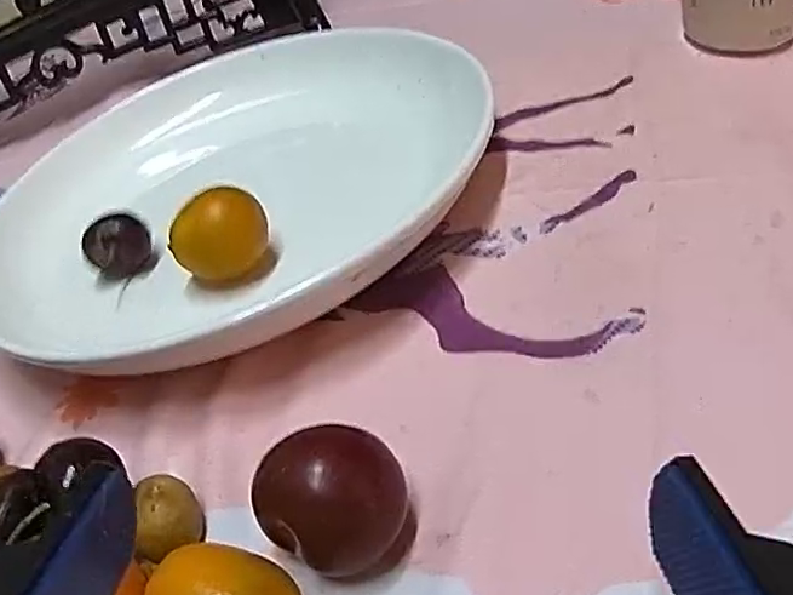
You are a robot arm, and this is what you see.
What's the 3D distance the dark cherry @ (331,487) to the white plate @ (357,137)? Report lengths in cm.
roughly 22.2 centimeters
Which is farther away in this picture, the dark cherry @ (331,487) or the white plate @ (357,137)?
the white plate
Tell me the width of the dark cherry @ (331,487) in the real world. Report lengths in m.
roughly 0.040 meters
